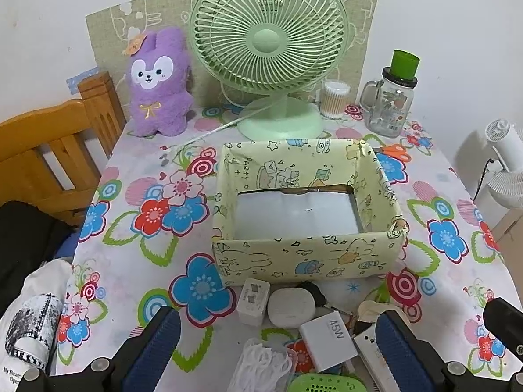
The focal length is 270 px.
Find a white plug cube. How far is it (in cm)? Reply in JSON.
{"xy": [253, 300], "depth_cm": 26.8}
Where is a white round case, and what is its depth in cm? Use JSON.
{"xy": [291, 307], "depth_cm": 28.8}
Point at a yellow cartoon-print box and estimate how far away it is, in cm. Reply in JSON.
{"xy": [309, 256], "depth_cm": 26.2}
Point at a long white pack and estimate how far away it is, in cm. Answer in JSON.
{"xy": [380, 372], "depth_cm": 24.1}
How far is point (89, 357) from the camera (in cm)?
25.3
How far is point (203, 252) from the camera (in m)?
0.344
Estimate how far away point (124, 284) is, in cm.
31.2
